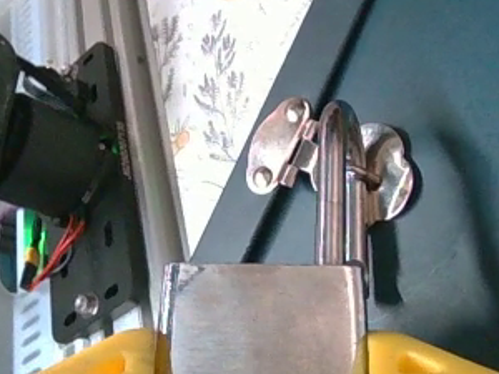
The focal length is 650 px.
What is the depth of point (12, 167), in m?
0.349
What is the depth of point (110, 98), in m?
0.420
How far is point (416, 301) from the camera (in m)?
0.124
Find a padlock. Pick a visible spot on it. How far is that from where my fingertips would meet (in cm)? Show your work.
Where the fingertips would meet: pixel (259, 368), depth ≈ 9.3 cm
Padlock: pixel (263, 358), depth ≈ 8.4 cm
Forward = object depth - fingertip depth = 8.4 - 9.3 = -0.9 cm
Right of the fingertips ≈ 0.0 cm
Down from the fingertips ≈ -0.5 cm
Total distance = √(forward² + right² + down²) = √((-0.9)² + 0.0² + (-0.5)²) = 1.0 cm
